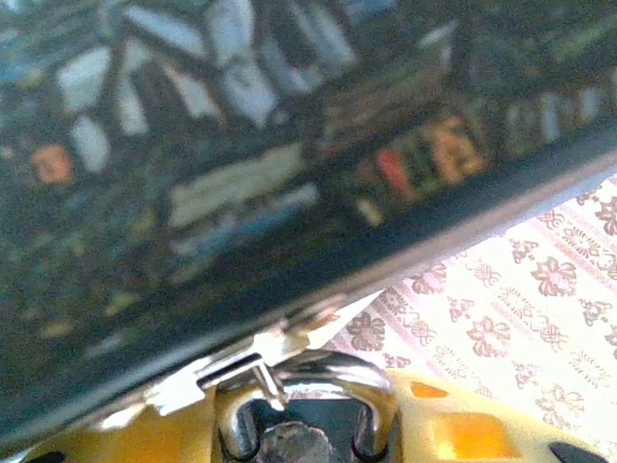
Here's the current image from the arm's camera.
**From this vantage point, how far off is the surface at (514, 309) (centimetres)? Round it.**
75

**If I'm looking through this camera, how far away is the surface at (249, 384) (centimetres)? Round it.**
7

**How far is the surface at (227, 415) from where the picture was taken (centimetres)? Round it.**
7

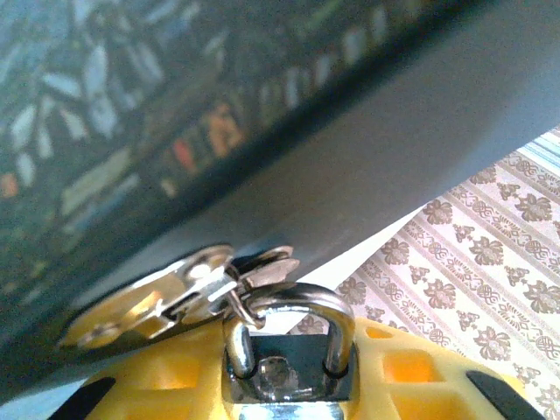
**From this vantage point, how far off is the surface at (455, 379) (centimetres)? Round it.**
6

**If I'm looking through this camera, how far away is the surface at (402, 269) (centimetres)? Round it.**
81

**How far is the surface at (144, 401) from where the picture was taken (centimetres)? Round it.**
6

